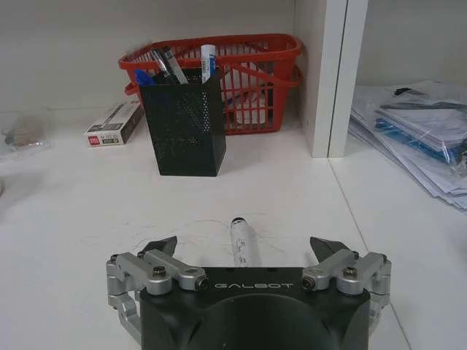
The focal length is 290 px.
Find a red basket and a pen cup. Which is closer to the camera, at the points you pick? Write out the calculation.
Red basket: pixel (248, 61), depth ≈ 35.1 cm
Pen cup: pixel (181, 119), depth ≈ 30.2 cm
Compare the depths: 30.2 < 35.1
Closer: pen cup
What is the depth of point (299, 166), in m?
0.342
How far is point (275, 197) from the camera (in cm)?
29.7
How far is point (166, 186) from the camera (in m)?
0.328
